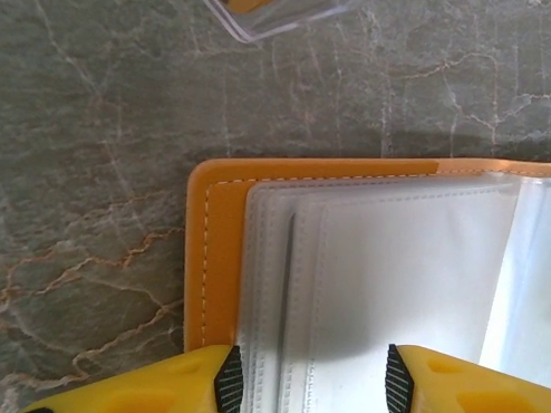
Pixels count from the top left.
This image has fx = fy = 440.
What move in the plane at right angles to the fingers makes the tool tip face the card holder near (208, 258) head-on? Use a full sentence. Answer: The in-plane displacement between the gripper axis and the card holder near (208, 258) amounts to 2.0 cm left and 2.6 cm up.
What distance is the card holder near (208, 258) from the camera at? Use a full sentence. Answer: The depth at the card holder near (208, 258) is 8.4 cm.
